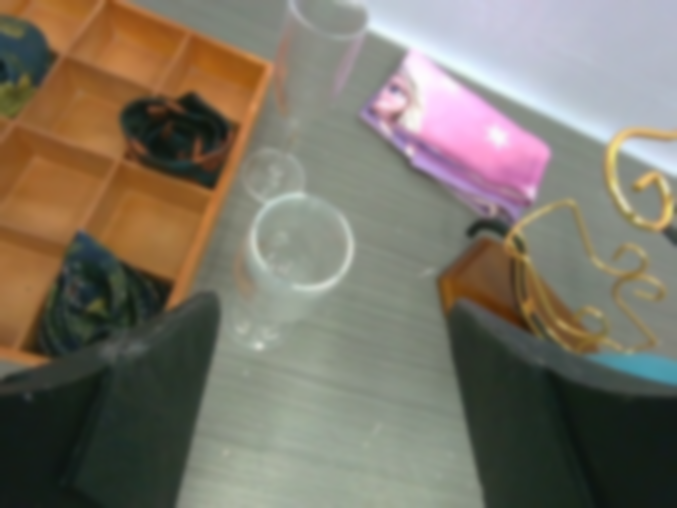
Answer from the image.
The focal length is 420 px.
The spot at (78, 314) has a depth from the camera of 28.6 cm.
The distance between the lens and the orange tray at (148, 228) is 38.2 cm.
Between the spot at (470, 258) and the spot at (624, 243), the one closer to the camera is the spot at (470, 258).
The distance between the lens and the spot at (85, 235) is 28.0 cm.
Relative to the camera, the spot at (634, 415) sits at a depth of 5.8 cm.
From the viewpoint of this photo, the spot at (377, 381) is 40.0 cm away.
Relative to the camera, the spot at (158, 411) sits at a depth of 9.9 cm.
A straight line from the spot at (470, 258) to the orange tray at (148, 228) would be 33.8 cm long.
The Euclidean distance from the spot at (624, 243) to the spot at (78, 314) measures 66.0 cm.
